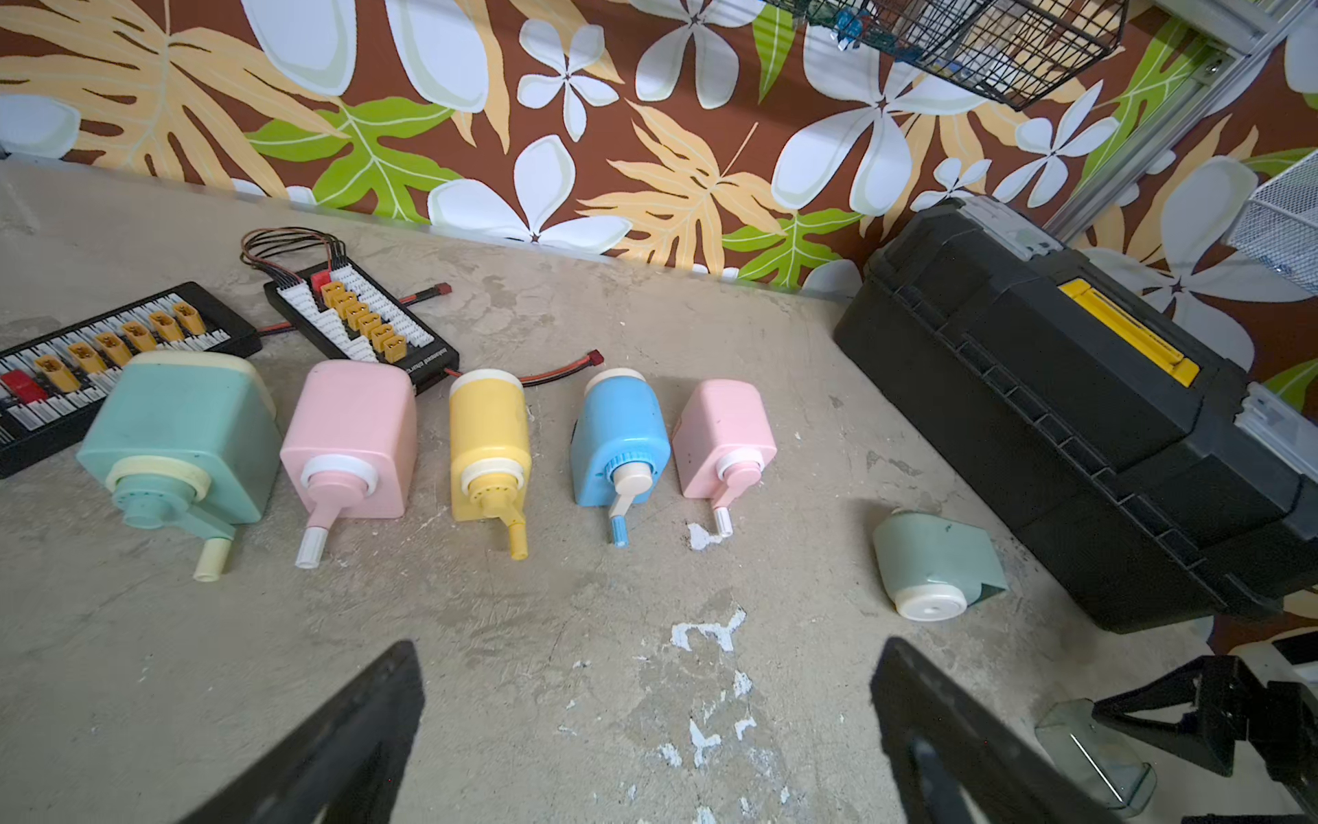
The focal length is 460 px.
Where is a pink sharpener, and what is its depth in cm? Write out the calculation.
Position in the image: (725, 448)
Edge pixels: (693, 497), (753, 387)
Size in pixels = sqrt((753 - 693)^2 + (497 - 387)^2) = 125 px
Real size ≈ 9.6 cm
Depth = focal length * real size / size in pixels = 460 * 9.6 / 125 = 35.3 cm
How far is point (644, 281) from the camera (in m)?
0.550
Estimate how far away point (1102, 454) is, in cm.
40.0
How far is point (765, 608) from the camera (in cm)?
34.8
